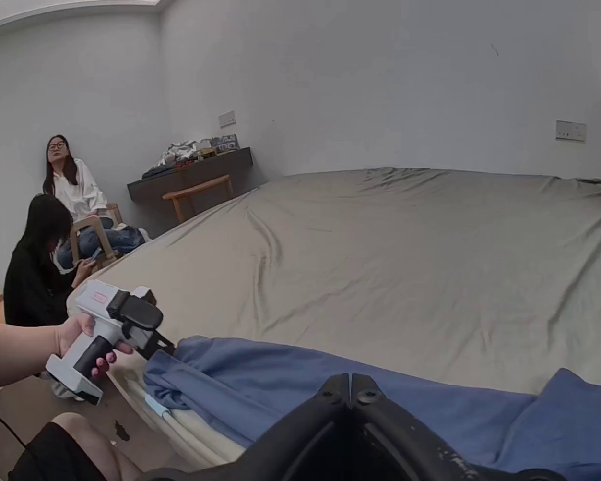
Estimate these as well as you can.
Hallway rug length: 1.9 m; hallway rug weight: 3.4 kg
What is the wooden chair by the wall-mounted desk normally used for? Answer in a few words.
Sitting on.
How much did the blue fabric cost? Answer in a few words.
Can't tell from the photo.
Compute the depth of pixel (317, 108) in camera coordinates. Give it in feet.
5.0
Would you say the wall at (393, 39) sits under 2 ft away from the camera?
No
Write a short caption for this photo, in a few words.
Handheld gripper grasping blue fabric on a bed
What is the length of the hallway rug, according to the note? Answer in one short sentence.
The hallway rug is 1.9 m long.
At what distance from the camera does pixel (528, 147) appear (feet)?
3.2
